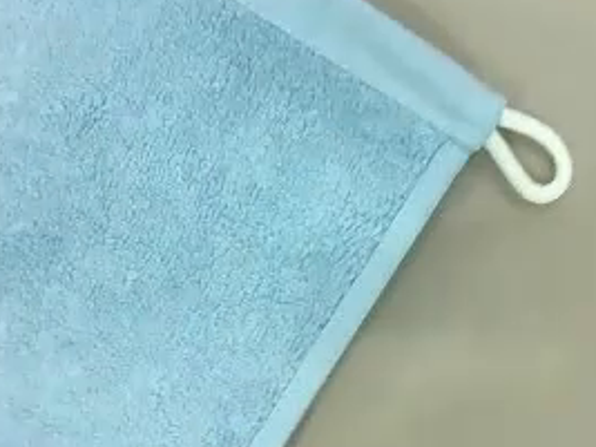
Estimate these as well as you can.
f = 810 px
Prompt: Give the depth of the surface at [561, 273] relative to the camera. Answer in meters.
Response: 0.224 m

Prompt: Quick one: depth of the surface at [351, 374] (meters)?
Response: 0.230 m

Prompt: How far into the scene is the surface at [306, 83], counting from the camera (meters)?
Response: 0.224 m

